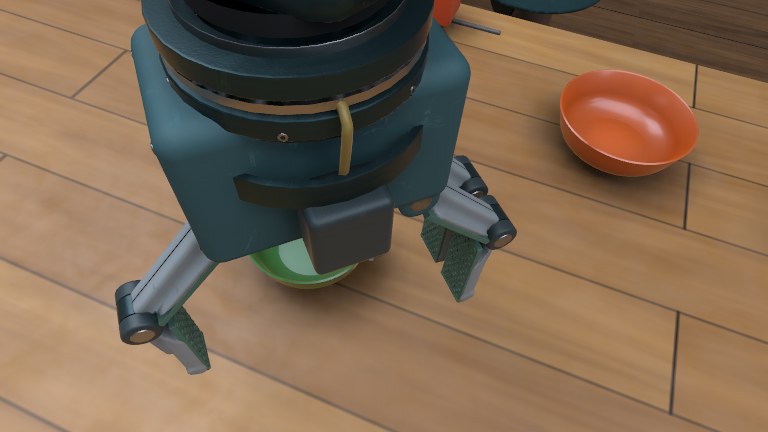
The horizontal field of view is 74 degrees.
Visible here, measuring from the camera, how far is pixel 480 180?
0.31 meters

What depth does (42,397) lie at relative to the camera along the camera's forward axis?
14.56 inches

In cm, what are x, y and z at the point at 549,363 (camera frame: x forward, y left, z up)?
(39.8, -12.9, -11.5)

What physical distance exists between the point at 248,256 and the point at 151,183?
0.427 ft

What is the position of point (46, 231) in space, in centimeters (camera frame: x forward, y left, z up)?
(45.1, 29.8, -1.4)

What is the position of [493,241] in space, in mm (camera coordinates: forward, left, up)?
(293, -63, -15)

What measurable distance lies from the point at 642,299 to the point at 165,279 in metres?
0.38

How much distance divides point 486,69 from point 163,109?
0.51 meters

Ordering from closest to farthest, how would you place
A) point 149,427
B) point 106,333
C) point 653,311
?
point 149,427, point 106,333, point 653,311

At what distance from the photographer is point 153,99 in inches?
6.22

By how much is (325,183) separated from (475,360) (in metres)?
0.28

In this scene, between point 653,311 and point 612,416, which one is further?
point 653,311

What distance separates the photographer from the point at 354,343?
15.81 inches

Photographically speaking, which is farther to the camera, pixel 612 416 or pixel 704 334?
pixel 704 334

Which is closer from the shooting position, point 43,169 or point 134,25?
point 43,169

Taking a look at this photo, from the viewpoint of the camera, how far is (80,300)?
0.41 metres

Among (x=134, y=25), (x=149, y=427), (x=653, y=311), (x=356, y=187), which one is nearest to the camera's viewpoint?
(x=356, y=187)

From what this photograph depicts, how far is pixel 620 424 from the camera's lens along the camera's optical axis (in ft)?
1.22

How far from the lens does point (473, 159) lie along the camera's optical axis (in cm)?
51.9

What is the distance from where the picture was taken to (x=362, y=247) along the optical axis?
19.3cm

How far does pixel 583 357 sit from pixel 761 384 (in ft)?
0.45

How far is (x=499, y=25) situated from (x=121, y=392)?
1.893ft

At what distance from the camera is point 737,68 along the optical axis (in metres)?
1.86
